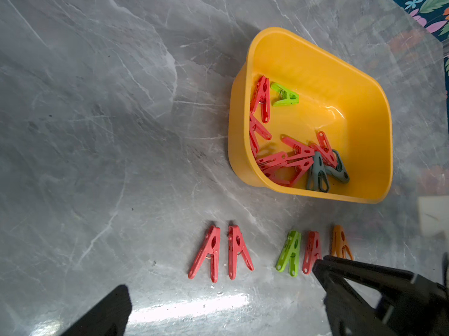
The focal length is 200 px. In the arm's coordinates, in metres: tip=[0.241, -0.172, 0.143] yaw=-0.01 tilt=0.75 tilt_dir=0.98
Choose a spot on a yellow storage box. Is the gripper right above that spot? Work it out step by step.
Yellow storage box: at (312, 55)
Going straight down, the gripper lands at: (175, 249)
Offset right in the image ≈ 0.142 m
Offset up in the image ≈ 0.211 m
Image right, in the arm's axes = (cos(yaw), sin(yaw)) = (cos(-0.01), sin(-0.01)) = (1.000, -0.010)
Image up, in the arm's axes = (-sin(yaw), cos(yaw)) = (0.010, 1.000)
Move = offset right × image right + offset up × image up = 0.142 × (1.000, -0.010) + 0.211 × (0.010, 1.000) = (0.144, 0.210) m
New position = tip + move = (0.241, -0.172) + (0.144, 0.210) = (0.385, 0.038) m
Distance to move = √(0.144² + 0.210²) = 0.255 m
Lined up (within 0.02 m)? 0.255 ≥ 0.02, so no
